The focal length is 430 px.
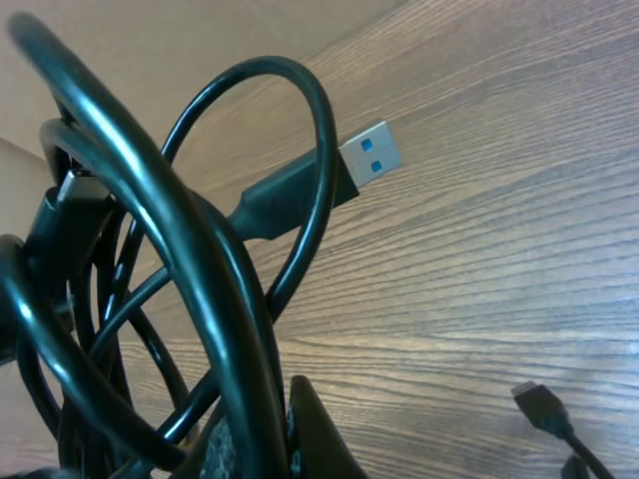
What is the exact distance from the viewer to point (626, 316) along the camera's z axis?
27.2cm

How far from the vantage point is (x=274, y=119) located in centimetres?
56.7

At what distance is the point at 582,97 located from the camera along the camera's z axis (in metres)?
0.335

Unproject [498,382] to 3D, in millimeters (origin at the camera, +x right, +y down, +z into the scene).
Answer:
(119, 96, 299)

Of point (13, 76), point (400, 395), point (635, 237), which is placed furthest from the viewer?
point (13, 76)

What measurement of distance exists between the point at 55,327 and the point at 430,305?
296 mm

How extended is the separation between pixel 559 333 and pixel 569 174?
113 millimetres

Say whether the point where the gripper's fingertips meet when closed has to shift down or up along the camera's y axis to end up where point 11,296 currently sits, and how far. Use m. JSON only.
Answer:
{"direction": "up", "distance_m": 0.022}

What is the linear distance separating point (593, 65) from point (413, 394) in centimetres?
28.2

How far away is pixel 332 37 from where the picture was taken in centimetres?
54.3

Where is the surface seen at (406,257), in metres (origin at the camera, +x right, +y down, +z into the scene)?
(0.073, 0.015, 0.375)

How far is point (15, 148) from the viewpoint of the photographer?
0.907 metres

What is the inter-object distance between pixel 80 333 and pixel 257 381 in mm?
80

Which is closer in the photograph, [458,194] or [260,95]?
[458,194]

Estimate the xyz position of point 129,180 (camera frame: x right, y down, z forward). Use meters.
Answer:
(-0.029, -0.009, 0.064)

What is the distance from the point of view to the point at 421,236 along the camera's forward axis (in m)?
0.374

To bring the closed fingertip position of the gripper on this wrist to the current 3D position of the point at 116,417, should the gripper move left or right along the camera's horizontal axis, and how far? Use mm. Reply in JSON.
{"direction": "left", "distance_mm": 34}

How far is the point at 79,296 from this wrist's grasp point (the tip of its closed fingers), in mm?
66

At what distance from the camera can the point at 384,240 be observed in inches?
15.56

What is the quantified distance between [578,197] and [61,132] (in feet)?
1.061

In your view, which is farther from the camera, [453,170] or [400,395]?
[453,170]

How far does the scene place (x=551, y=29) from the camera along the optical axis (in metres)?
0.371

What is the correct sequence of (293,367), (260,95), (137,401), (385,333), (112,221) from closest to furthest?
1. (112,221)
2. (385,333)
3. (293,367)
4. (137,401)
5. (260,95)

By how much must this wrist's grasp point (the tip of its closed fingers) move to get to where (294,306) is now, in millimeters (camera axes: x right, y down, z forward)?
(-17, 32, 334)

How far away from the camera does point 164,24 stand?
537 mm

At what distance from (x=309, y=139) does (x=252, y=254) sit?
0.152 m
